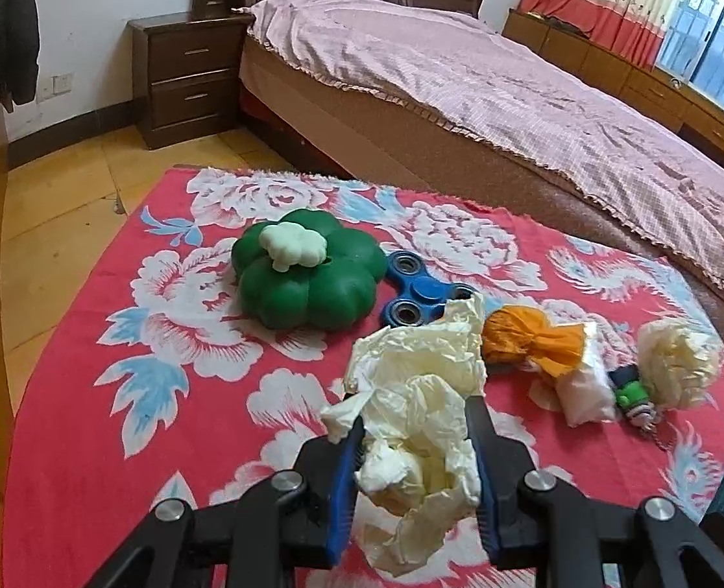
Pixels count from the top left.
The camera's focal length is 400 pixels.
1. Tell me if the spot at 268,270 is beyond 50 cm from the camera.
No
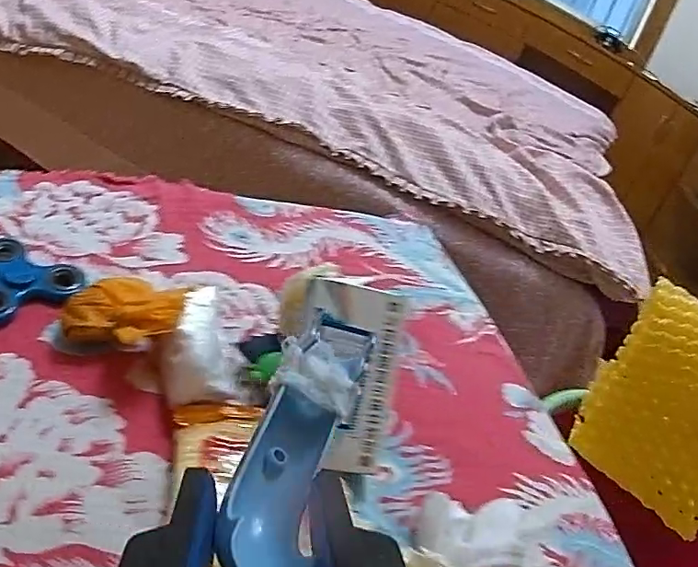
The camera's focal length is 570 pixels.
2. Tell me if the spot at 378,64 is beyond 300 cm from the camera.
No
